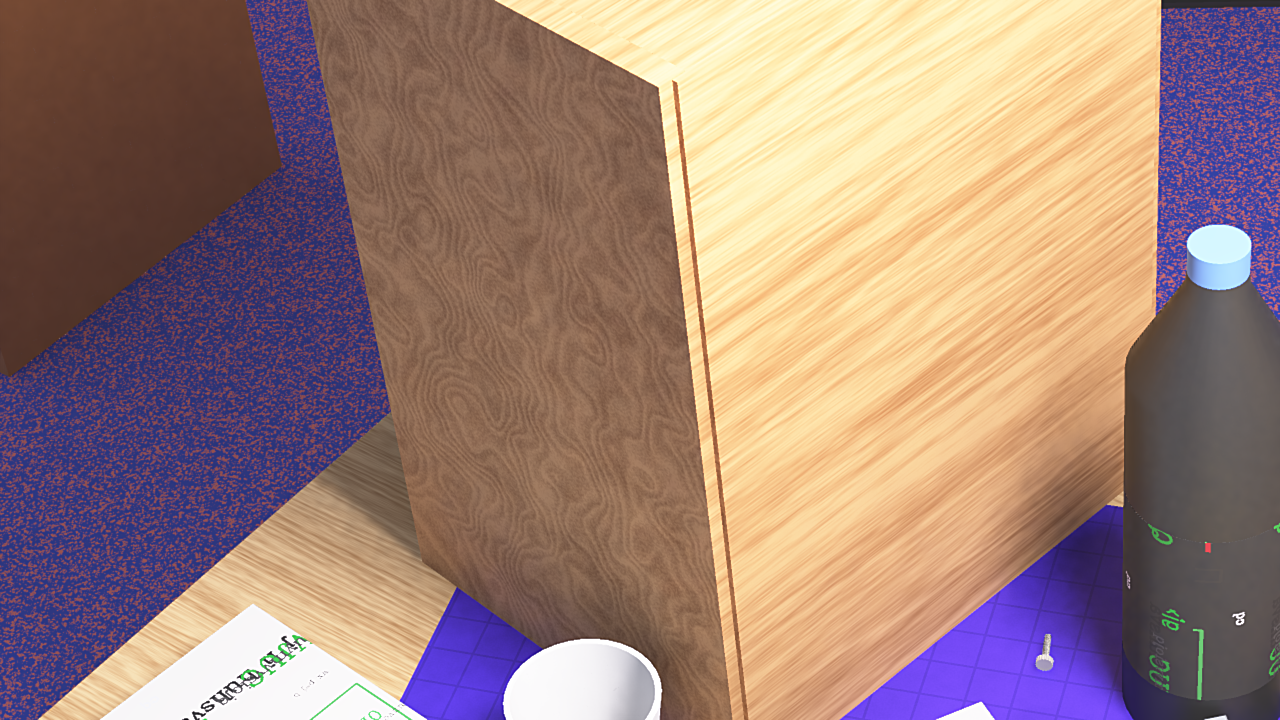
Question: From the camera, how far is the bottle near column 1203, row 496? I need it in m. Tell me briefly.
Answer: Around 1.45 m.

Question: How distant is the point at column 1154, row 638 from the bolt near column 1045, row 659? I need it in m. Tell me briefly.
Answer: I get 0.10 m.

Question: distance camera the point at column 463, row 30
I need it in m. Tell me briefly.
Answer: Roughly 1.38 m.

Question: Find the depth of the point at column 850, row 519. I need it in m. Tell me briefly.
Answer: That's 1.53 m.

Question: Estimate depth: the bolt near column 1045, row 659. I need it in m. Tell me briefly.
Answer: 1.62 m from the camera.

